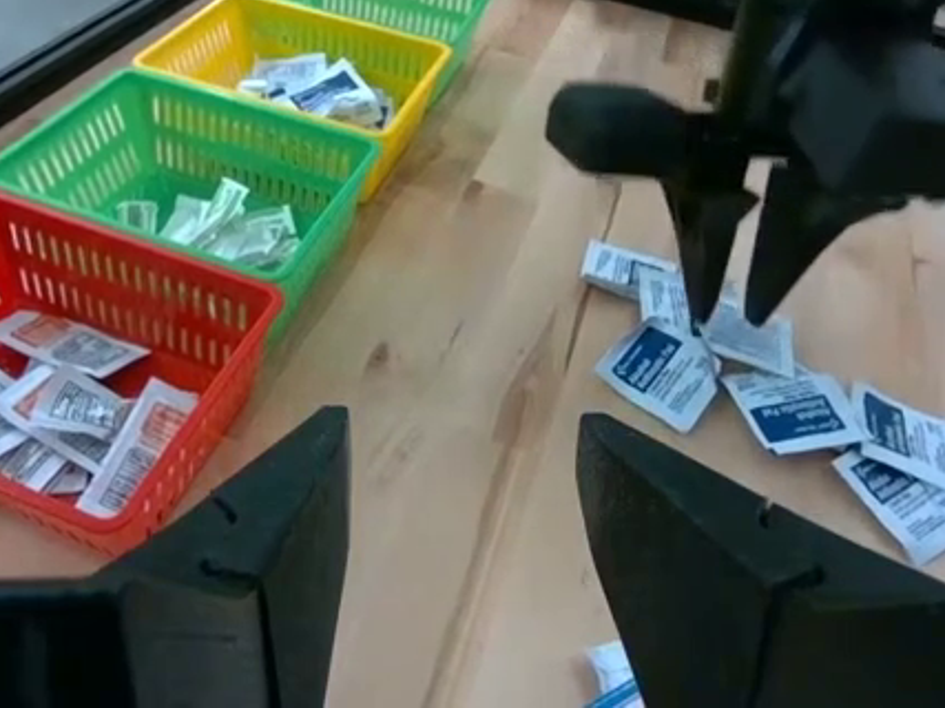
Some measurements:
- Which of the yellow bin located at x=251, y=25 and the green bin located at x=158, y=133 is closer to the fingertips of the robot arm?
- The green bin
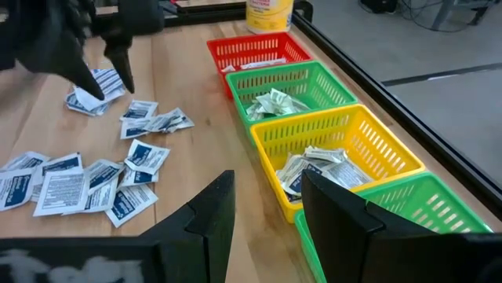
- Which of the yellow bin located at x=346, y=126 and the green bin located at x=417, y=196 is closer to the fingertips of the robot arm?
- The green bin
